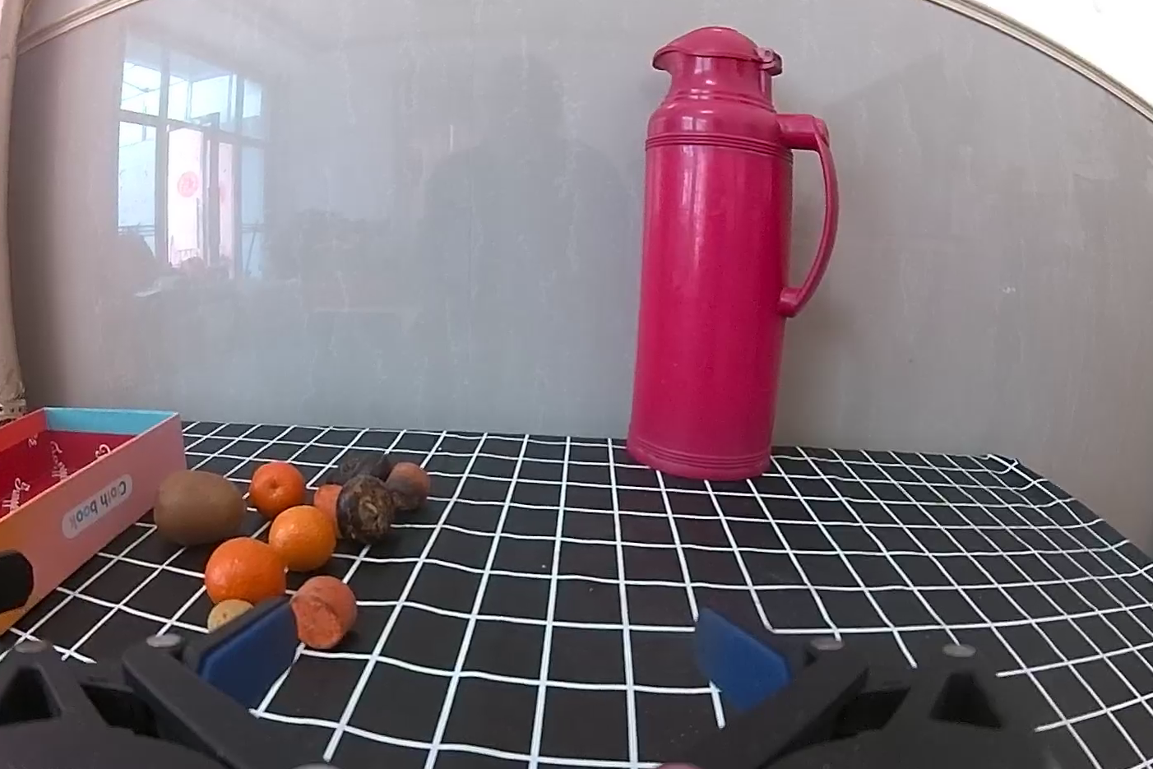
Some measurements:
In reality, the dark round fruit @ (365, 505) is 35 millimetres wide.
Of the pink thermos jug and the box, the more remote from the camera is the pink thermos jug.
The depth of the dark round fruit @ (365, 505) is 356 millimetres.
